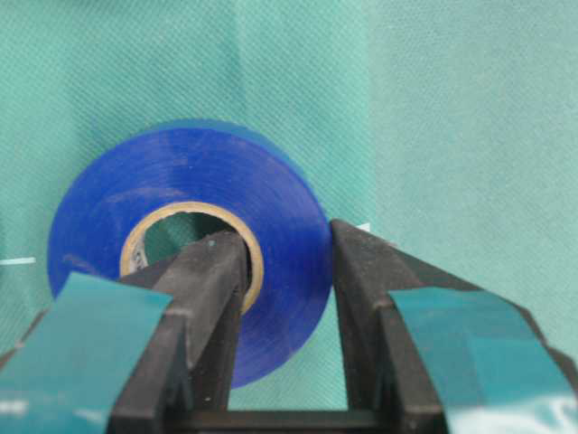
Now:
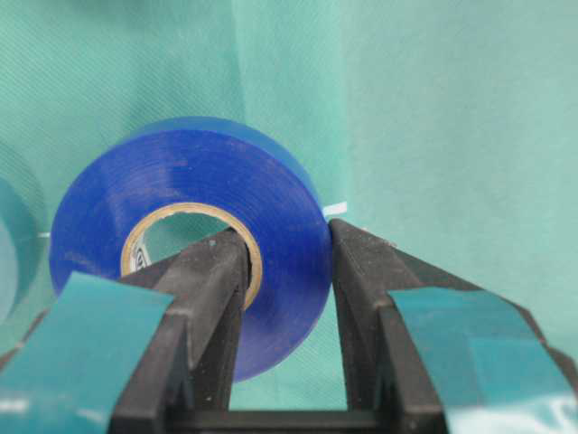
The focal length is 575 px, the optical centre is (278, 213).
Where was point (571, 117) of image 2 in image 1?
out of view
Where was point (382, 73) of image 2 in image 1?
[413, 68]
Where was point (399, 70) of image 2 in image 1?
[434, 64]
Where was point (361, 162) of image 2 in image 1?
[387, 175]
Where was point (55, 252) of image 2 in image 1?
moved
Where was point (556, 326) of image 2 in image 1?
out of view
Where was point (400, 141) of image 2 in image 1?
[433, 150]
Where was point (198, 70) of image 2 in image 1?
[190, 64]
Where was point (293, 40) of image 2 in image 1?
[305, 27]
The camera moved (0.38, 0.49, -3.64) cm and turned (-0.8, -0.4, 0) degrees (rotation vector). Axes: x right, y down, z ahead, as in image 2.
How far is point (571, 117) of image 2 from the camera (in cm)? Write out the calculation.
In image 1: out of view, so can't triangulate
Depth by eye ≈ 21.4 cm
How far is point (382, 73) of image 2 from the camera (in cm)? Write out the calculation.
In image 1: (413, 68)
Lens distortion: small
With the camera's turn undone = (413, 68) rotated by (0.8, 0.4, 0) degrees = (418, 59)
Parallax in x = 418 - 382 = 36 px
Pixels from centre = 418 - 278 = 140 px
Depth = (focal length · move right - pixels from centre · move ahead) / parallax = (575 · 0.38 - 140 · (-3.64)) / 36 = (218.5 - (-509.6)) / 36 = 728.1 / 36 = 20.2 cm
